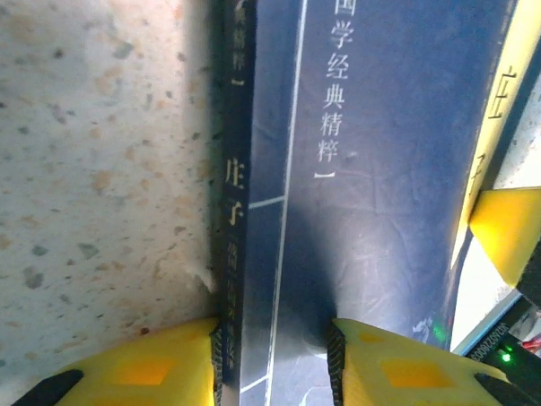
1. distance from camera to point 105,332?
approx. 7 cm
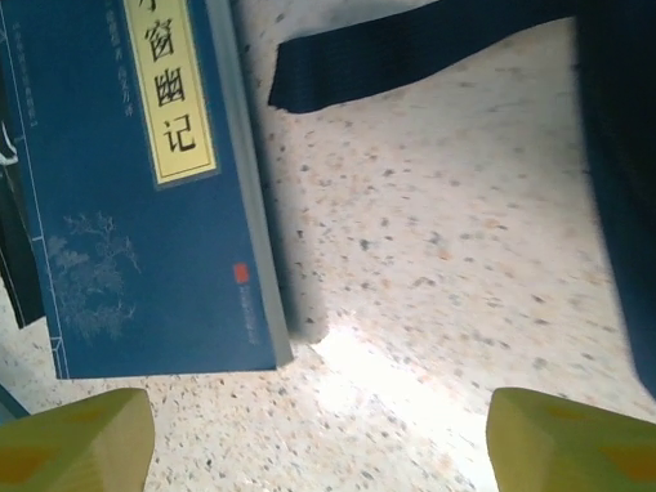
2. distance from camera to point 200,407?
approx. 24 cm
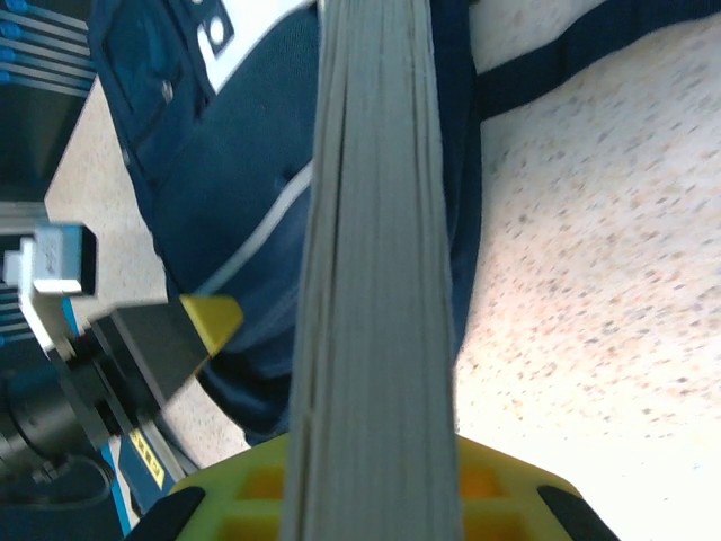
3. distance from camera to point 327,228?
approx. 7 cm
